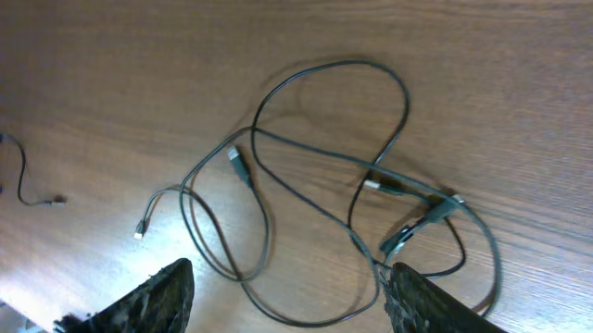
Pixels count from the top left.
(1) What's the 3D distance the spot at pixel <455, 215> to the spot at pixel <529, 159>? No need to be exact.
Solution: 0.07 m
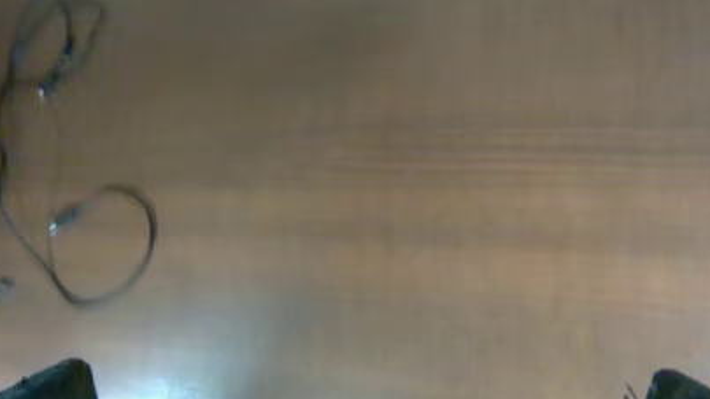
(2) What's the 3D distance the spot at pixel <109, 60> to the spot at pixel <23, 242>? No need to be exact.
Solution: 0.24 m
